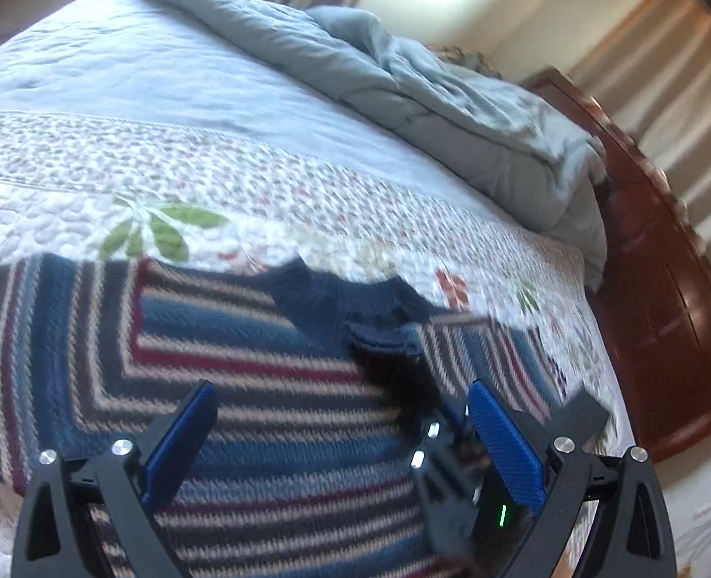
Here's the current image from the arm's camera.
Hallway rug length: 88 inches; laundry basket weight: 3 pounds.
Operator: Which one is farther, camera-wise: the bunched duvet at (444, 99) or the spot at (439, 161)? Answer in a sentence.
Robot: The spot at (439, 161) is further.
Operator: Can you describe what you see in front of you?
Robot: A striped knit sweater is lying on a bed covered with a floral-patterned quilt. Behind it are a pale blue-grey sheet and a bunched-up duvet, with dark reddish-brown carved wood on the right. My gripper fingers, with blue pads, are at the bottom of the view.
Operator: Okay, the sweater at (253, 402) versus the spot at (354, 182): which one's closer to the camera? Answer in a sentence.
Robot: The sweater at (253, 402) is nearer.
Operator: Estimate the camera's range to the quilt at (293, 191). Answer in a sentence.
Robot: The quilt at (293, 191) sits about 37.4 centimetres away.
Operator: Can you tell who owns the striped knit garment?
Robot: No, I can't tell who owns it from this photo.
Operator: i need the depth for the bed at (142, 80)
Tell me briefly.
Robot: 35.0 centimetres.
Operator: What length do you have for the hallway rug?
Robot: The hallway rug is 88 inches long.
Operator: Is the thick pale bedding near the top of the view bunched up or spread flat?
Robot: Bunched up.
